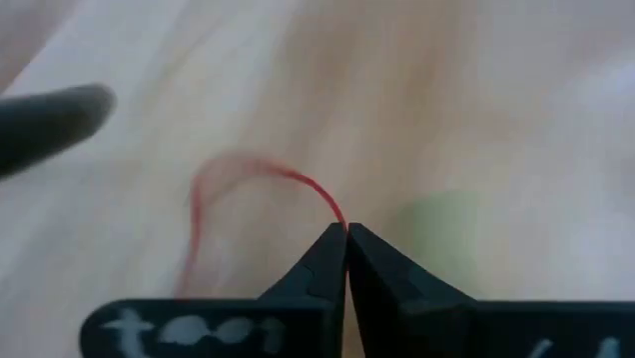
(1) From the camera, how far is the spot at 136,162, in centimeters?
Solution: Around 12.4 cm.
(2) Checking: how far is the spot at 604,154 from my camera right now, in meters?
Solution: Roughly 0.146 m.
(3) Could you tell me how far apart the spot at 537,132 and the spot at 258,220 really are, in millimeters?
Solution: It's about 131 mm.
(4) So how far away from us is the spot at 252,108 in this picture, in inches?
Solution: Approximately 5.4 in.
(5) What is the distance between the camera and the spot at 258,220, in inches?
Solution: Its depth is about 4.8 in.
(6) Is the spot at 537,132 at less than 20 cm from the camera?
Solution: yes
